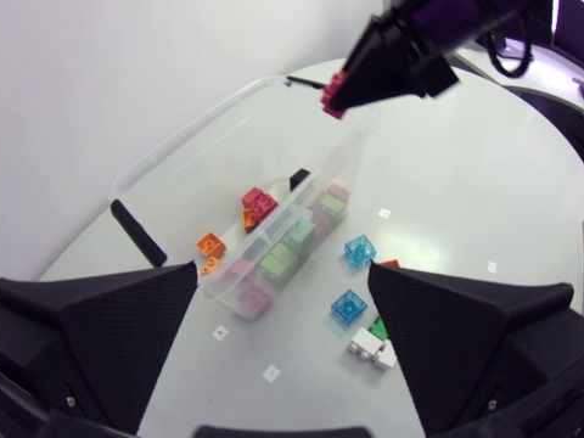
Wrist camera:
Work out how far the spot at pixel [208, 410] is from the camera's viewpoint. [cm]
It's about 26.4 cm away.
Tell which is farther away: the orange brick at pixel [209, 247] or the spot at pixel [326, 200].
The orange brick at pixel [209, 247] sits farther back.
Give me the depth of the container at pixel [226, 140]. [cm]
About 35.3 cm from the camera.
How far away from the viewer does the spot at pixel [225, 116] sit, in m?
0.337 m.
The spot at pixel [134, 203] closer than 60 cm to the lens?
Yes
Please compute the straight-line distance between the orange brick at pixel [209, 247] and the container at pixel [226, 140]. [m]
Looks like 0.151 m.
